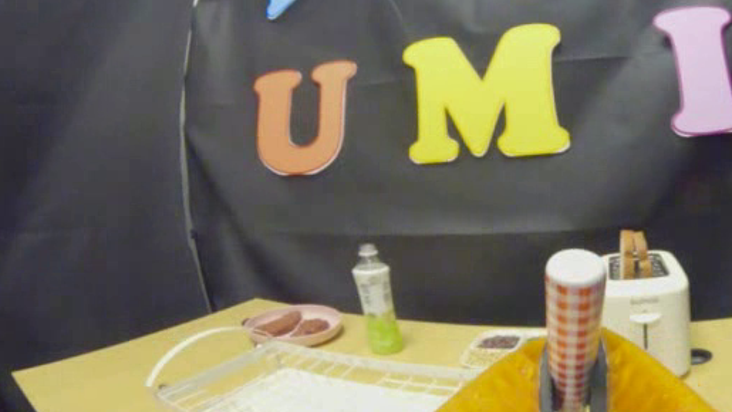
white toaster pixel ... (x=647, y=311)
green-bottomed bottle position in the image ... (x=378, y=300)
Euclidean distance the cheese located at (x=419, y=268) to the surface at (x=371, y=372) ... not visible
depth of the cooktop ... not in the image
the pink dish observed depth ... 95 cm
